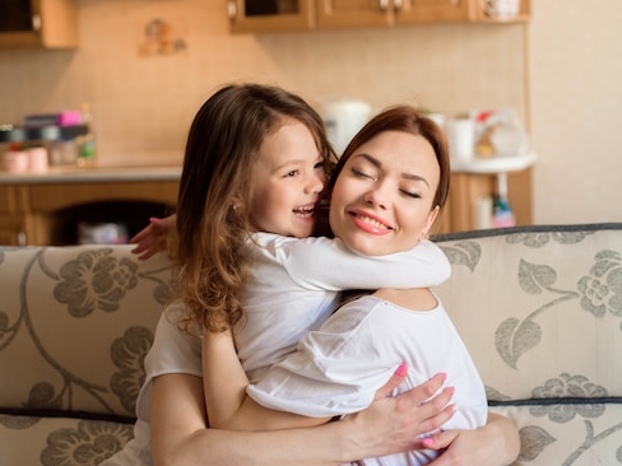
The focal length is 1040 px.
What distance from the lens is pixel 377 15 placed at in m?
4.36

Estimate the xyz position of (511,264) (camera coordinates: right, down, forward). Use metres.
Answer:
(0.34, 0.05, 1.75)

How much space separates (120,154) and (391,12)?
157 centimetres

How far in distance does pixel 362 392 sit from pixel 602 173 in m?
3.33

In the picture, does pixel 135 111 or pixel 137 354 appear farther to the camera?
pixel 135 111

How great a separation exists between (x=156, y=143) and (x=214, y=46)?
0.54m

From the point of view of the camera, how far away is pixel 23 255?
2.02 meters

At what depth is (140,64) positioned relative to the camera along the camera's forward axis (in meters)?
5.03

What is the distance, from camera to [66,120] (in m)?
4.86

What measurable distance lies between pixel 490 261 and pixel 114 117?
3.61m

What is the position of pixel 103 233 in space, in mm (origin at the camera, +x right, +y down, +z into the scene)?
(-898, 3, 4563)

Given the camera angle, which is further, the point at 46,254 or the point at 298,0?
the point at 298,0

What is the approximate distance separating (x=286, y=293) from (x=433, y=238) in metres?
0.42

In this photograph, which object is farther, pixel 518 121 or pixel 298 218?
pixel 518 121

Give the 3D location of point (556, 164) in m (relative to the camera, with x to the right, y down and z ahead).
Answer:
(1.07, -0.30, 4.53)

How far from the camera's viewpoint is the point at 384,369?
1420mm

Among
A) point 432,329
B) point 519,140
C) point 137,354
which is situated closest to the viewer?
point 432,329

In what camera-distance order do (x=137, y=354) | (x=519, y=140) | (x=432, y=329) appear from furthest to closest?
(x=519, y=140) → (x=137, y=354) → (x=432, y=329)

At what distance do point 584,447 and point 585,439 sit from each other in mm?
14

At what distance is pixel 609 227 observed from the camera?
1.74 metres

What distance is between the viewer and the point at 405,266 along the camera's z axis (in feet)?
4.82

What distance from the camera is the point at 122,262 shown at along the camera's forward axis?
1932 mm

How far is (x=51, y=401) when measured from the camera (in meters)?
1.92
